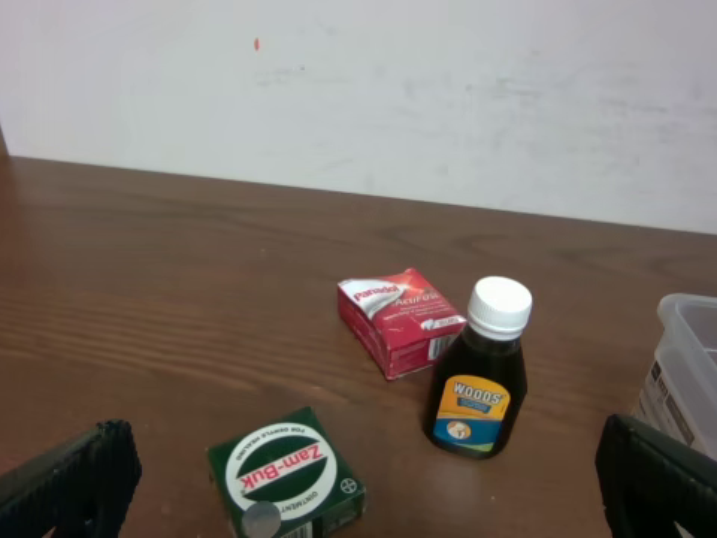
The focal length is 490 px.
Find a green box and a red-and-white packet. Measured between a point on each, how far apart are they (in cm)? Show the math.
Green box: pixel (290, 487), depth ≈ 23.8 cm
Red-and-white packet: pixel (401, 316), depth ≈ 34.8 cm
Offset in the image plane ≈ 9.8 cm
Depth offset = 34.8 − 23.8 = 11.0 cm
Total distance = √(offset in the image plane² + depth offset²) = √(9.8² + 11.0²) = 14.7 cm
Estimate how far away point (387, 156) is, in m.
0.587
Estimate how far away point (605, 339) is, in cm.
39.8
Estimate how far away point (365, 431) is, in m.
0.302
